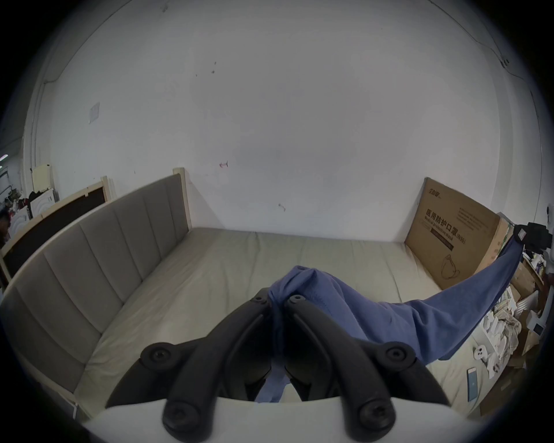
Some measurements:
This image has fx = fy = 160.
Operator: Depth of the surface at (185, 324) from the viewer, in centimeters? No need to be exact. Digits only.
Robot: 40
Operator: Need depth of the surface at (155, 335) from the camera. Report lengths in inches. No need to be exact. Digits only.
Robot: 13
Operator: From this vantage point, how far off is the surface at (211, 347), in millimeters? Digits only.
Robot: 50
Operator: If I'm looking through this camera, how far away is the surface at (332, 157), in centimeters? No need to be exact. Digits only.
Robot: 77
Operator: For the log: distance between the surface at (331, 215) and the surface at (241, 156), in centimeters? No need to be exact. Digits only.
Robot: 59
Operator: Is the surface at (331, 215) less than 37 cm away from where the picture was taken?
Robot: no
